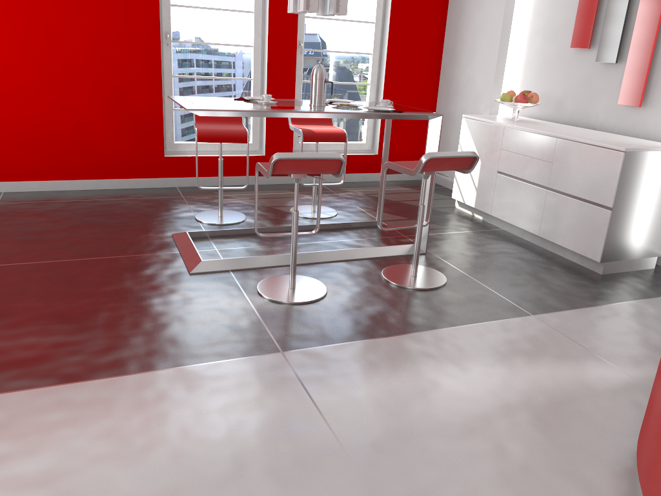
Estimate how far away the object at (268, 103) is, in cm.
380.9
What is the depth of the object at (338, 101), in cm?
423.6
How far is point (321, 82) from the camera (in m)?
3.791
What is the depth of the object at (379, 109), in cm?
380.9
